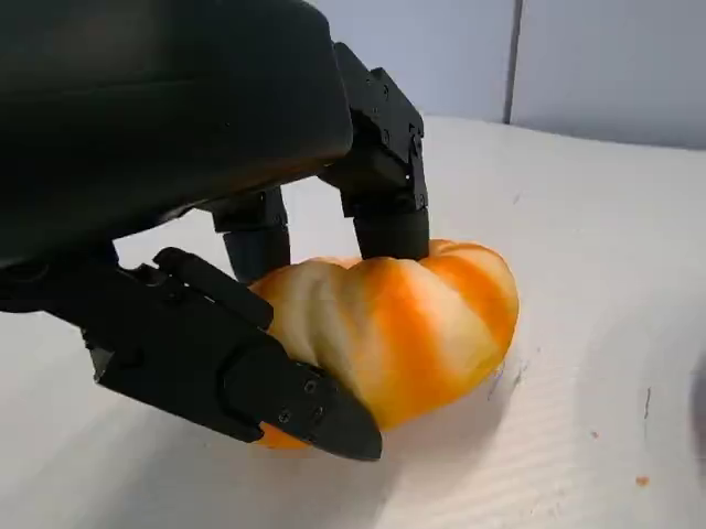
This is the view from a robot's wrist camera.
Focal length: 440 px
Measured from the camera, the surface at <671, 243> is 26.3 cm away.
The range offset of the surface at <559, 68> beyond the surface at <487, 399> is 21.1 cm.
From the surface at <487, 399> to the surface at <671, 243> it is 17.7 cm.
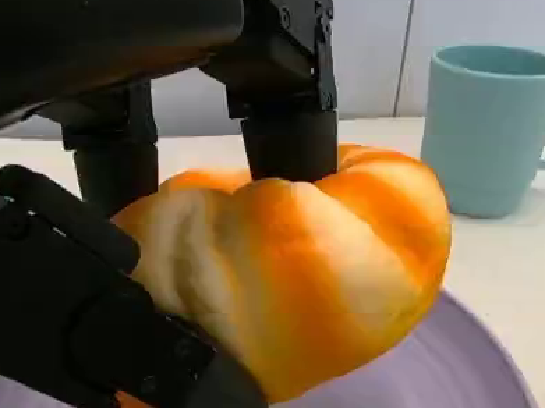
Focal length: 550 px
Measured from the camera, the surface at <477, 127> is 33.5 cm away.
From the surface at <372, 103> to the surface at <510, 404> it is 34.4 cm.
